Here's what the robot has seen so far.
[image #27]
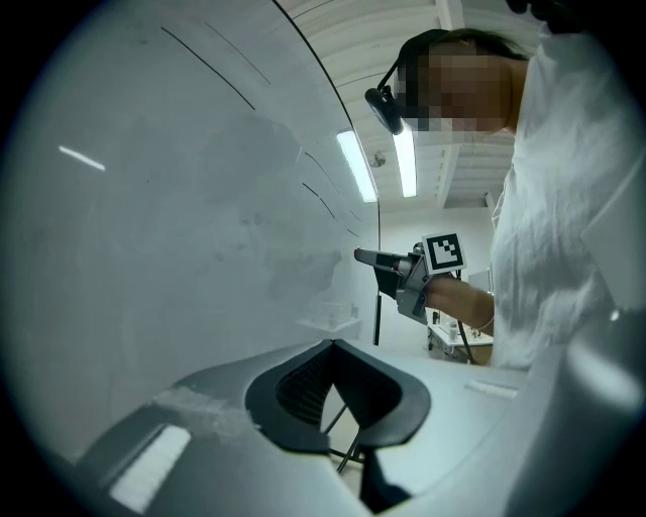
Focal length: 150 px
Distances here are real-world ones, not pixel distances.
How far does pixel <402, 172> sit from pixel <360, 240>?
166.8 centimetres
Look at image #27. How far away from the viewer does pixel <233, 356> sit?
10.6 centimetres
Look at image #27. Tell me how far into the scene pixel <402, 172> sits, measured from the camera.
155.1 centimetres
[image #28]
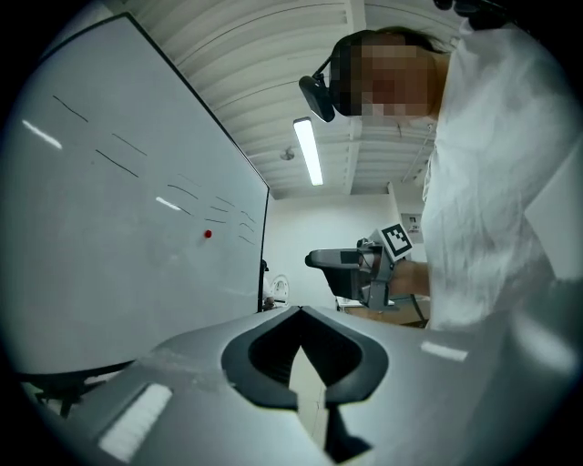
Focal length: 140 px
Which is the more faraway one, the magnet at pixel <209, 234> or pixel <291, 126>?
pixel <291, 126>
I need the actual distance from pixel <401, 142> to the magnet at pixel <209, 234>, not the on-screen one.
262.4 centimetres
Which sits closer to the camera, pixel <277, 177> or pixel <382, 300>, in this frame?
pixel <382, 300>
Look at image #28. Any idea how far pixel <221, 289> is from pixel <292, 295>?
207.2 centimetres
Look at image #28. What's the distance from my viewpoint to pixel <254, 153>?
205.9 centimetres
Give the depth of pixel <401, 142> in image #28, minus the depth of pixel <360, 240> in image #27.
107.1 centimetres
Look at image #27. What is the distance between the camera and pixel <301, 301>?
19.4 centimetres
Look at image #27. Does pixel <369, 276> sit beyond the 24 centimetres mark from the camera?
yes
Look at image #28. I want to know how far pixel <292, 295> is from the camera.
240.7 centimetres
